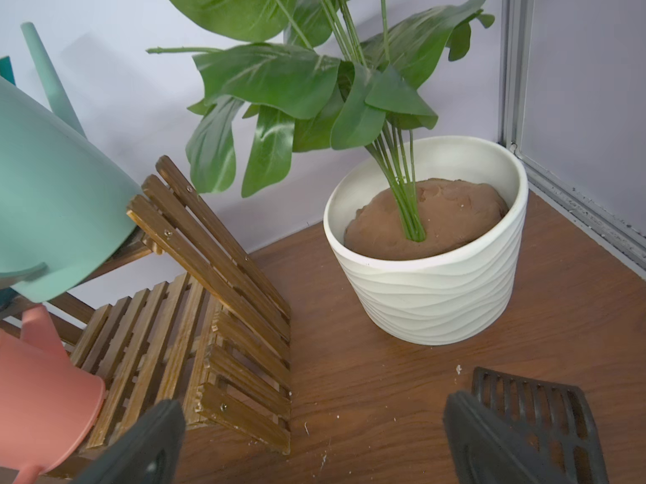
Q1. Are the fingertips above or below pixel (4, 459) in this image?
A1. Above.

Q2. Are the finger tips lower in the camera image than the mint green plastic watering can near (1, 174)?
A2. Yes.

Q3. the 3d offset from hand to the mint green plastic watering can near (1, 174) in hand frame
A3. 21.9 cm left, 4.3 cm up and 14.1 cm forward.

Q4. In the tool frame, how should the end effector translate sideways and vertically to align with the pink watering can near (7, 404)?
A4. 27.0 cm left and 14.5 cm down.

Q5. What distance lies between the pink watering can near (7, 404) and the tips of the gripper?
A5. approx 32.4 cm

